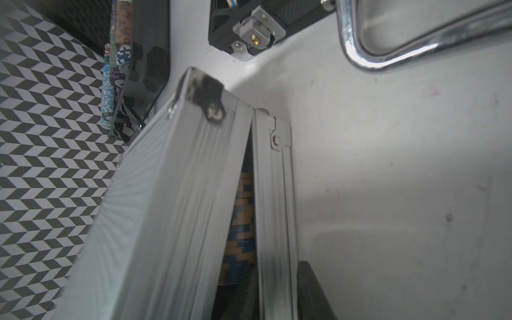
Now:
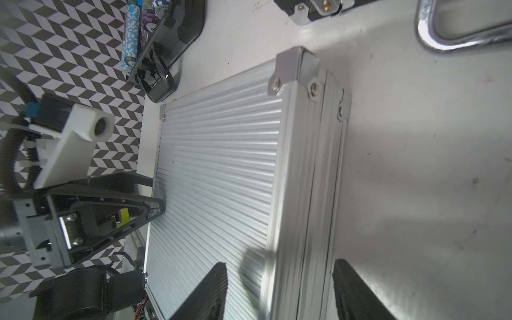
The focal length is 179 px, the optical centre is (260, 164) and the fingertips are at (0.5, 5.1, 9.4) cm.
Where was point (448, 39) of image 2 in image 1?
[380, 55]
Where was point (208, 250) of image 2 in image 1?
out of view
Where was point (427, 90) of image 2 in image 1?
[373, 113]
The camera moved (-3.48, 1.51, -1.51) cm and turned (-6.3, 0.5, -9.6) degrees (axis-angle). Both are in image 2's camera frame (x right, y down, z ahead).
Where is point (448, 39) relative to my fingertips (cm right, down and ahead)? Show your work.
Match in image 1: (380, 55)
Lens distortion: small
Without the rotation = (380, 55) rotated by (6.3, -0.5, 9.6) degrees = (405, 51)
Parallax in x = 405 - 448 = -43 px
Pixels from centre = 405 - 260 = 145 px
Depth = (focal length · move right - pixels from centre · move ahead) / parallax = (179 · (-3.48) - 145 · (-1.51)) / (-43) = (-622.92 - (-218.95)) / (-43) = -403.97 / (-43) = 9.4 cm
Right of the camera ≈ 9.9 cm
Down from the camera ≈ -6.2 cm
From the fingertips = (right, down, depth) - fingertips = (9.9, -6.2, 9.4) - (0.5, 5.1, 9.4) = (9.4, -11.3, 0.0) cm
Would the fingertips close on that exact spot? no
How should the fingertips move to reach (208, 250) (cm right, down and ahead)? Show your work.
Match in image 1: out of view, so can't triangulate
Depth by eye ≈ 12.9 cm
Right of the camera ≈ -3.7 cm
Down from the camera ≈ 5.8 cm
From the fingertips = (right, down, depth) - fingertips = (-3.7, 5.8, 12.9) - (0.5, 5.1, 9.4) = (-4.2, 0.7, 3.5) cm
Would the fingertips close on that exact spot? no
